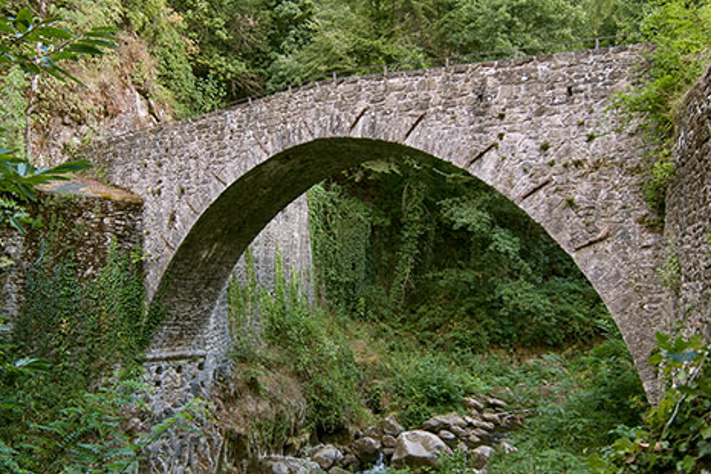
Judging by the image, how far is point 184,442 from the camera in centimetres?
802

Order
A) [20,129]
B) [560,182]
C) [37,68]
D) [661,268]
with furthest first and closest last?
[20,129]
[560,182]
[661,268]
[37,68]

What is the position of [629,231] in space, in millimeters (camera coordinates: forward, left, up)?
(4920, -2239, 27)

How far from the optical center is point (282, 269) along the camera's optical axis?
36.4ft

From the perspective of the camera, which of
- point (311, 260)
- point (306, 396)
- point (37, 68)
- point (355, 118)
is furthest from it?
point (311, 260)

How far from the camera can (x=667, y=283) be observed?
14.2 feet

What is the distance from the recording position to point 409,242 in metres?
14.6

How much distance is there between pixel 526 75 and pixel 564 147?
0.81m

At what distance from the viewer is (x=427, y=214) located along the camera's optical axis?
589 inches

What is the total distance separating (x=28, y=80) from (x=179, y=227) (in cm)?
316

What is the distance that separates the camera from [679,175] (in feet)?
14.1

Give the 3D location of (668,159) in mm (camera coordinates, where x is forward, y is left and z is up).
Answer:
(4676, -2399, 575)

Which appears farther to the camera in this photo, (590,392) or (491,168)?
(590,392)

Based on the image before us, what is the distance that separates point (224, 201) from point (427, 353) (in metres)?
6.85

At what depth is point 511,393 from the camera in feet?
37.6

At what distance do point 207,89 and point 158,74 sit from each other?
141 cm

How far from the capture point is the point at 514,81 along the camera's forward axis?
18.7 feet

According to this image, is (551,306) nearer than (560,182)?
No

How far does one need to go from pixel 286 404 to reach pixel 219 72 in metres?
8.20

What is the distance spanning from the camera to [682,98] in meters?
4.46

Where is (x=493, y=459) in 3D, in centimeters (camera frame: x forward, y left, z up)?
(715, -172, -281)

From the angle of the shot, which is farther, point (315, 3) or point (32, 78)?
point (315, 3)

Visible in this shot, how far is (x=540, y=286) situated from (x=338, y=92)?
1014 cm
